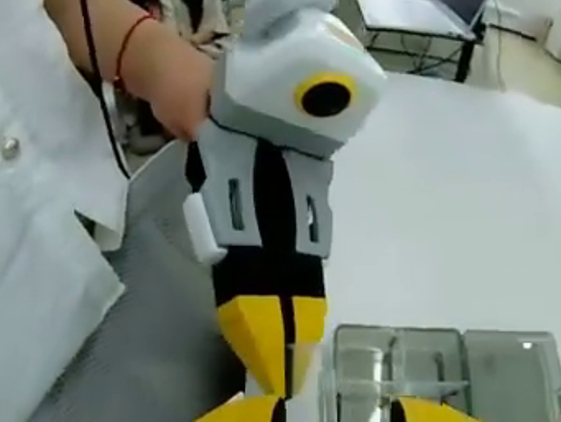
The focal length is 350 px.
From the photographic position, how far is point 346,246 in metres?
0.405

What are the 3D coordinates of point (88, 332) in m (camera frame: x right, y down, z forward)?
(-0.141, 0.081, 0.211)

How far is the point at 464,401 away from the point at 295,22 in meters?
0.305

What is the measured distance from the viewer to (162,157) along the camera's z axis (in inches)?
12.00

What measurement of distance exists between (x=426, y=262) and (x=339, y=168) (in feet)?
0.628

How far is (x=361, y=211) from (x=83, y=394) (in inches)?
14.68

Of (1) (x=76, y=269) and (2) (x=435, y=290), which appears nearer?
(1) (x=76, y=269)

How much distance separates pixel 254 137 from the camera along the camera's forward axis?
17.7 centimetres

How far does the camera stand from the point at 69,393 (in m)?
0.185

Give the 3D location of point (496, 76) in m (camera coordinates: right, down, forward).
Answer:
(1.821, -1.244, 2.472)

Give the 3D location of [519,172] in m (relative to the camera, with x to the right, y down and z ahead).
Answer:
(0.398, -0.076, 0.487)

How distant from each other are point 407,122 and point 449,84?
0.791 feet

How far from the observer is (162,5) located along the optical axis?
1.117 meters

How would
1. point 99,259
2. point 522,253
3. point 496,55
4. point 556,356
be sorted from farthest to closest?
point 496,55, point 522,253, point 556,356, point 99,259

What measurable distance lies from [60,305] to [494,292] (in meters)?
0.423

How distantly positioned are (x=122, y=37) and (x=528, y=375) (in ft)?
1.594

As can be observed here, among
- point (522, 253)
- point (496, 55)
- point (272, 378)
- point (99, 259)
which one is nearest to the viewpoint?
point (272, 378)

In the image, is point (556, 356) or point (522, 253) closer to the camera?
point (556, 356)

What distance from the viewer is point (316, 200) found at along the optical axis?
0.191 m

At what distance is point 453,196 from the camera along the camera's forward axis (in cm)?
45.2

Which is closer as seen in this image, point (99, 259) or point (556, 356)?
point (99, 259)

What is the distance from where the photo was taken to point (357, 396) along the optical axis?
0.284 meters

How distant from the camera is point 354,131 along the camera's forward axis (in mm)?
178
